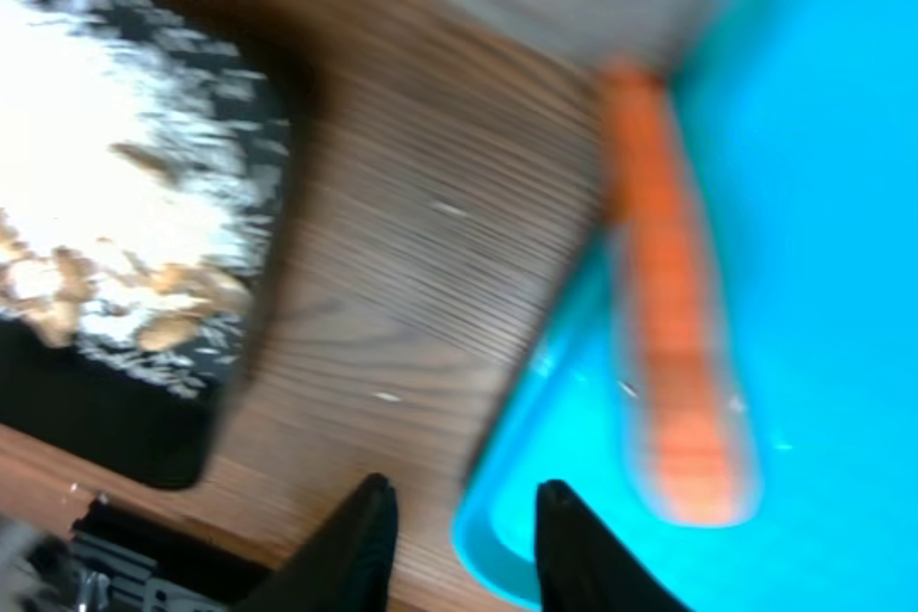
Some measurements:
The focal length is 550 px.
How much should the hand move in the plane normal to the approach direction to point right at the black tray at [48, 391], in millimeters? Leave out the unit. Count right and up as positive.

-183, -67

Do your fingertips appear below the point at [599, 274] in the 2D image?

yes

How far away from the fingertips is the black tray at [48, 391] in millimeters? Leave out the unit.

233

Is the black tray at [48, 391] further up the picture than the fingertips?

yes

